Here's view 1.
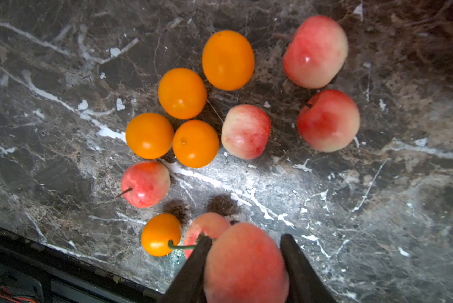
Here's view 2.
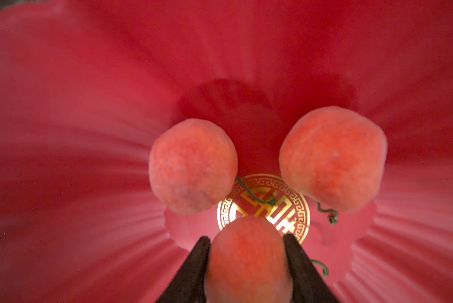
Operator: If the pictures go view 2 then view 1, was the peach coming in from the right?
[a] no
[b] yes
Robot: a
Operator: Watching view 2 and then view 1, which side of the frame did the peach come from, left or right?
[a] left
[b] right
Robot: a
